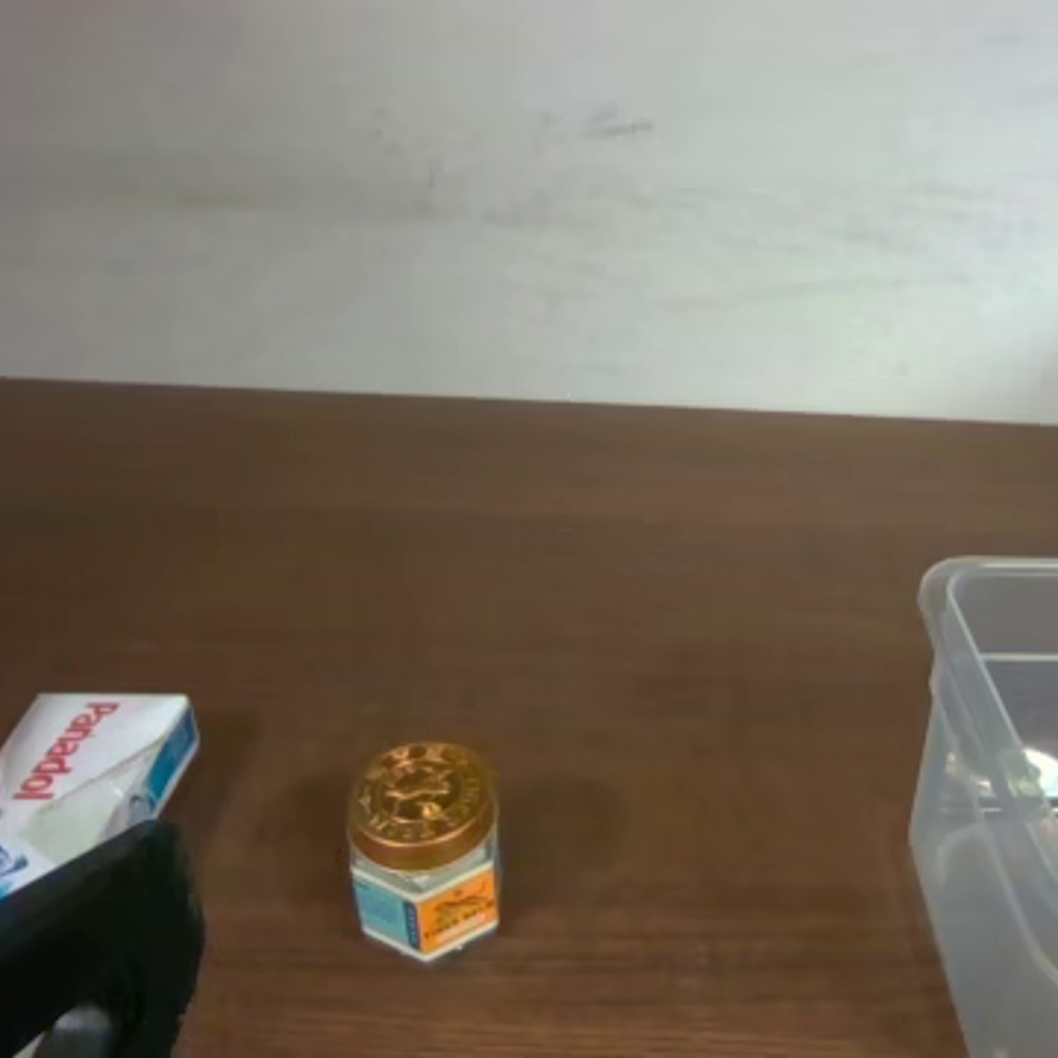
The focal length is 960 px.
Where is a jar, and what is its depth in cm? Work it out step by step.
Position in the image: (424, 877)
Endpoints: (419, 744), (427, 958)
Apparent size = sqrt((427 - 419)**2 + (958 - 744)**2) = 214 px
Actual size ~ 6.0 cm
Depth = focal length * actual size / apparent size = 960 * 6.0 / 214 = 26.9 cm
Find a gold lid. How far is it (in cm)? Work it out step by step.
Position in the image: (424, 783)
Endpoints: (351, 808), (495, 808)
Apparent size = 495 - 351 = 144 px
Actual size ~ 3.9 cm
Depth = focal length * actual size / apparent size = 960 * 3.9 / 144 = 26.0 cm
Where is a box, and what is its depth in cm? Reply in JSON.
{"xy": [80, 780], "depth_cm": 28.2}
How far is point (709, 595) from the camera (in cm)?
44.2
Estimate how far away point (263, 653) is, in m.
0.39
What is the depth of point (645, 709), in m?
0.37
